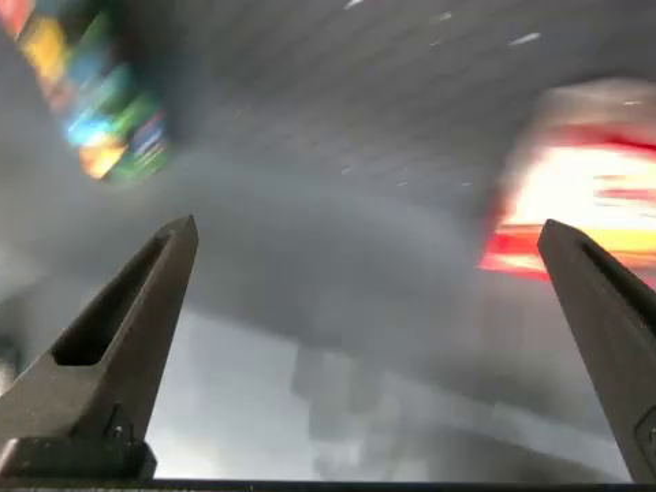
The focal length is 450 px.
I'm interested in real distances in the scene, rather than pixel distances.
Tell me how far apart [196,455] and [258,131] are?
9.55 inches

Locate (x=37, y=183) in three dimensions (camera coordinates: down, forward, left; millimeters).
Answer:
(-55, 393, 254)

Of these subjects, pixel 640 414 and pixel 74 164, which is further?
pixel 74 164

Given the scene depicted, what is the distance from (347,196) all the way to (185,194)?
13.8cm

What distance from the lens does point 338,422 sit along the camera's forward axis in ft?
0.925

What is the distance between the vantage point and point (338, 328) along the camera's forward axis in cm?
31.5

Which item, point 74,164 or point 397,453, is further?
point 74,164

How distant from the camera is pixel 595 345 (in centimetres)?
9.6

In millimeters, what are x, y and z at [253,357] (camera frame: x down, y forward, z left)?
(76, 304, 51)

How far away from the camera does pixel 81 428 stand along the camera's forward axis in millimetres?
67

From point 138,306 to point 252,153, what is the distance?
1.015 feet

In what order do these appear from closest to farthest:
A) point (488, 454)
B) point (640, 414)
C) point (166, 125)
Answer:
1. point (640, 414)
2. point (488, 454)
3. point (166, 125)

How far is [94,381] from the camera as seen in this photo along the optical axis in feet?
0.241

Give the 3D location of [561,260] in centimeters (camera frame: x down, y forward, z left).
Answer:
(0.4, 11.0, -5.9)

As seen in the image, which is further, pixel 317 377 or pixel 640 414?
pixel 317 377

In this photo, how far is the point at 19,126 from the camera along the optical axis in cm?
43.6

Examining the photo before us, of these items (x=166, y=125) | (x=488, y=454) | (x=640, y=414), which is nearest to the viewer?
(x=640, y=414)

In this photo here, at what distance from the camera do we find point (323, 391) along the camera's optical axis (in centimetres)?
29.1

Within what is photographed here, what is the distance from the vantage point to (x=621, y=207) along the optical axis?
238 mm

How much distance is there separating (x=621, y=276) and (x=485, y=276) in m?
0.246

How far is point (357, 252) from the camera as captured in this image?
358mm

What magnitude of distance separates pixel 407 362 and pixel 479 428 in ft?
0.192

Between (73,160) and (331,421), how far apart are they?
0.323 metres
